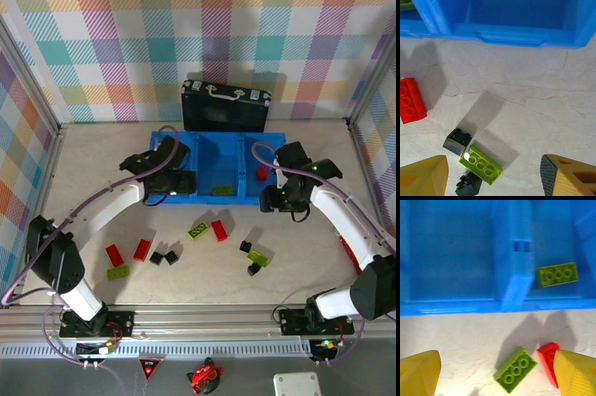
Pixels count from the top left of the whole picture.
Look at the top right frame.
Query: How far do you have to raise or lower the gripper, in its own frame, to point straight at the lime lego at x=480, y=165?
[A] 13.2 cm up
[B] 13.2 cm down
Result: [B]
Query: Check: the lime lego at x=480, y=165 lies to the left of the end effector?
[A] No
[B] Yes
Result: [B]
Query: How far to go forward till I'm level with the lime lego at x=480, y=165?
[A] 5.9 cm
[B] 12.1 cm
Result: [B]
